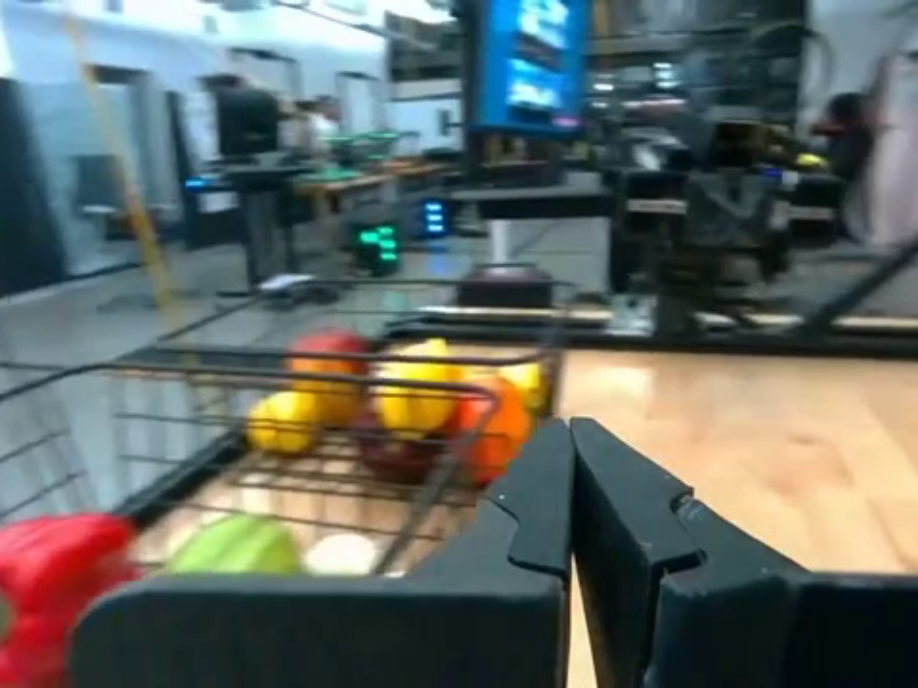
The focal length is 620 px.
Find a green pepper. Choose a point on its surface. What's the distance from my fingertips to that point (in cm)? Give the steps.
Where the fingertips would meet: pixel (569, 458), depth ≈ 11.0 cm
Green pepper: pixel (245, 543), depth ≈ 29.6 cm
Ahead = object depth − fingertip depth = 29.6 − 11.0 = 18.6 cm
Right of the fingertips ≈ -13.8 cm
Down from the fingertips ≈ 7.4 cm
Total distance = √(ahead² + right² + down²) = √(18.6² + (-13.8)² + 7.4²) = 24.3 cm
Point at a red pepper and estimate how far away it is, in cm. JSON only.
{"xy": [29, 574], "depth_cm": 27.0}
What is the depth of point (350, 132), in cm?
529.4
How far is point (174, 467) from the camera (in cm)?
47.6
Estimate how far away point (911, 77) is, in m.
4.198
